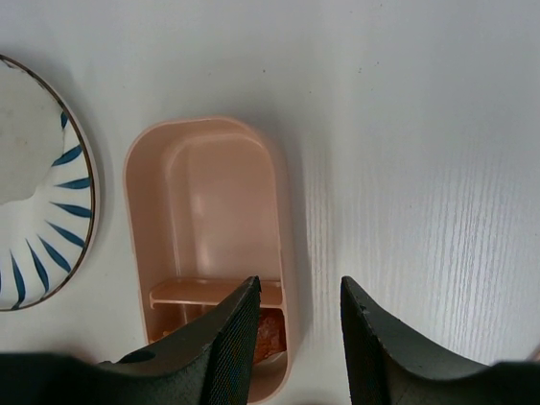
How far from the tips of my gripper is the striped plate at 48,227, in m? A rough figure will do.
0.25
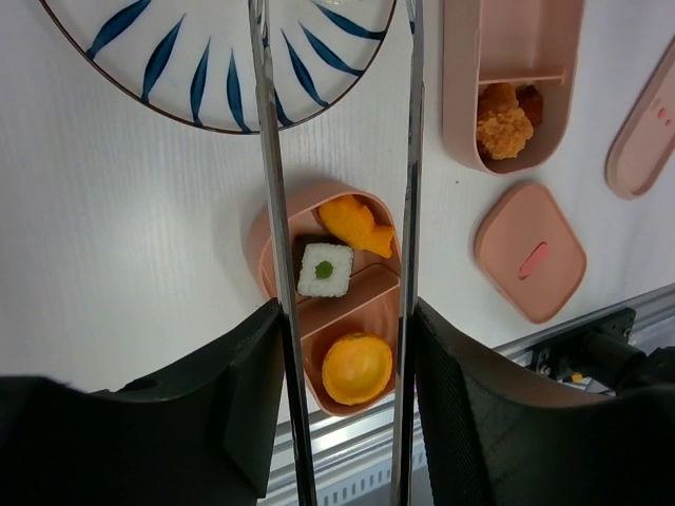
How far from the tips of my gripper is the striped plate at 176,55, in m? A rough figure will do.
0.18
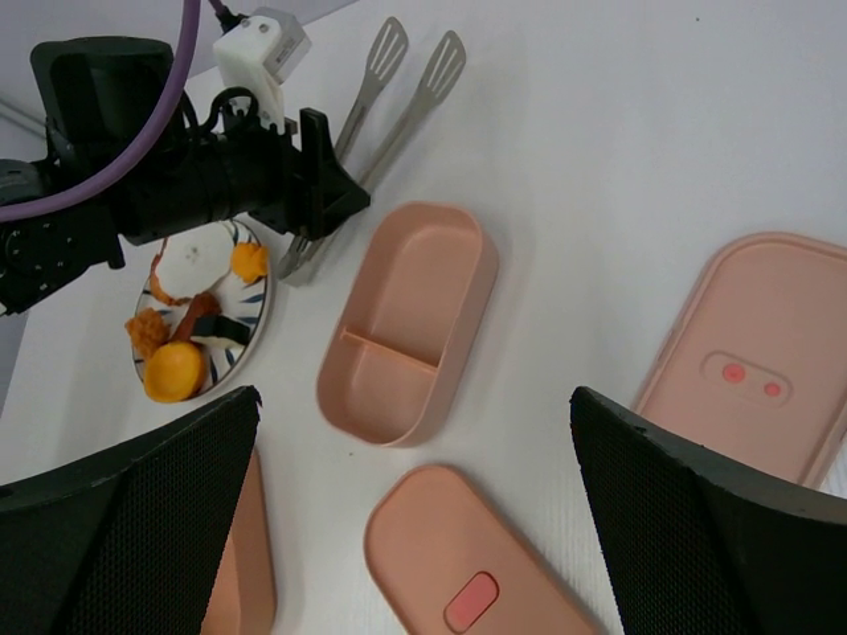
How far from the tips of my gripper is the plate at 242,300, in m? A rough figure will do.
0.42
